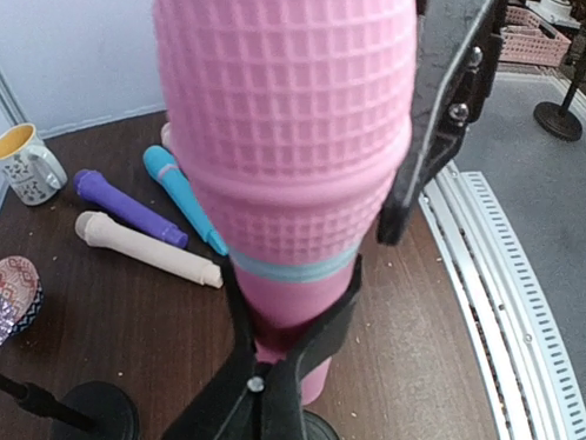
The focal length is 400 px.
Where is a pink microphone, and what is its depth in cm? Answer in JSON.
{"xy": [287, 65], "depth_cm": 4.4}
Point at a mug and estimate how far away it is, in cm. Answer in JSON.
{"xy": [34, 173], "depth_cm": 56.0}
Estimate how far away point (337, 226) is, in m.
0.069
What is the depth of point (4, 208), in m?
0.627
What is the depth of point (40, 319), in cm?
48.8
